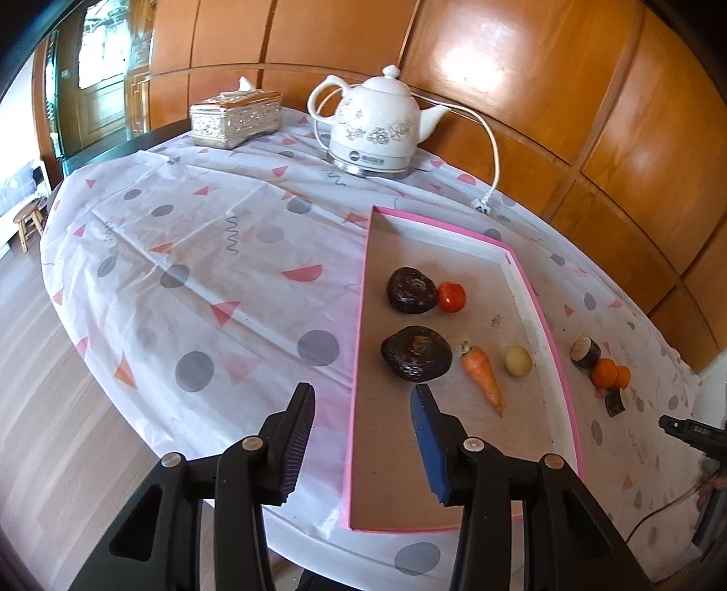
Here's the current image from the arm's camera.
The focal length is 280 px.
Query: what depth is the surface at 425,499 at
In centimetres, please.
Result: 14.9 centimetres
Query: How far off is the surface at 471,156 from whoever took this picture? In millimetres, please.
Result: 451 millimetres
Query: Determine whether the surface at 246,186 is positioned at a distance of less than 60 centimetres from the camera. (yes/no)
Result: yes
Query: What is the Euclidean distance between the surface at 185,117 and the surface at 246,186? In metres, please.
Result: 0.824 metres
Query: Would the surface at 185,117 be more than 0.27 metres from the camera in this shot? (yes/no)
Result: yes
